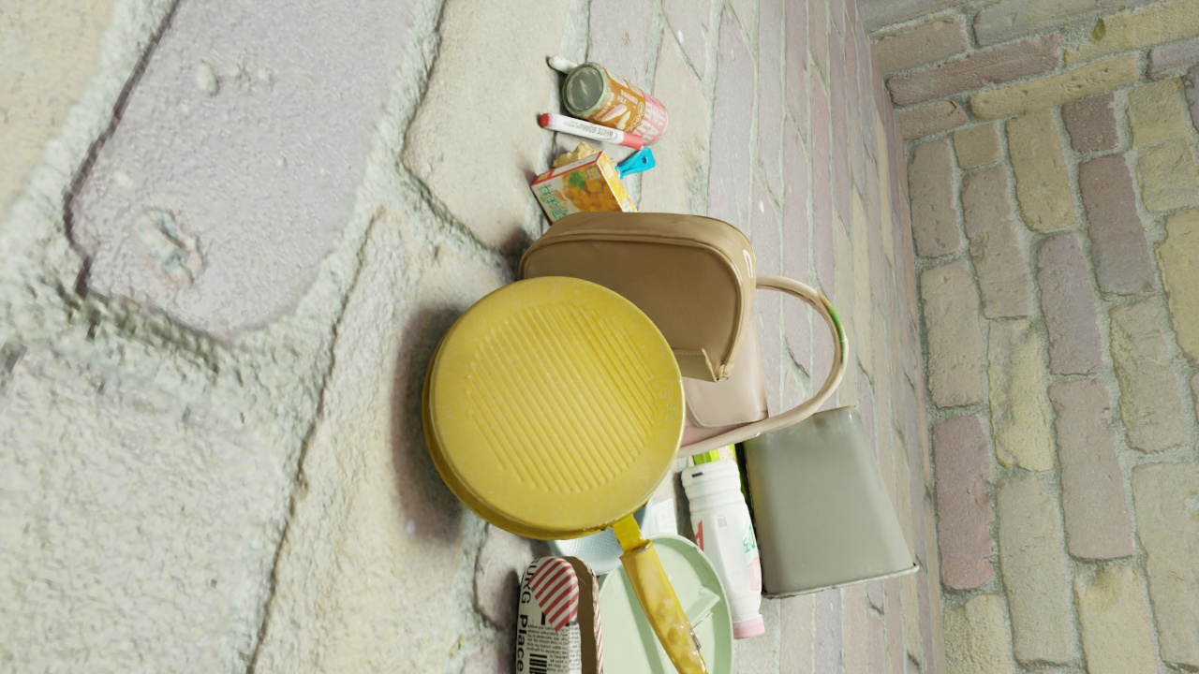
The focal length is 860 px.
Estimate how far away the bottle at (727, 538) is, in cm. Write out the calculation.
Edge pixels: (708, 461), (747, 639)
True size ~ 20.8 cm
Size in the image = sqrt((747 - 708)**2 + (639 - 461)**2) = 182 px
Depth = focal length * true size / size in the image = 860 * 20.8 / 182 = 98.3 cm
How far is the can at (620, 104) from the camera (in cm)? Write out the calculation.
Edge pixels: (563, 81), (667, 122)
True size ~ 12.2 cm
Size in the image = sqrt((667 - 563)**2 + (122 - 81)**2) = 112 px
Depth = focal length * true size / size in the image = 860 * 12.2 / 112 = 93.7 cm
